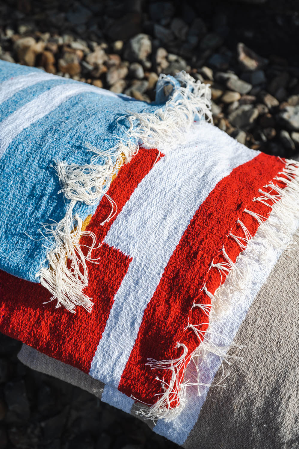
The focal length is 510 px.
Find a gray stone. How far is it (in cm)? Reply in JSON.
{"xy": [249, 58], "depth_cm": 87.1}
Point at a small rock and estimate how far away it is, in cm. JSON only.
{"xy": [28, 50], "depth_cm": 90.4}
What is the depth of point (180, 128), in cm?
54.0
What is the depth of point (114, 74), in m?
0.88
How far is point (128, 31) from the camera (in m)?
0.93
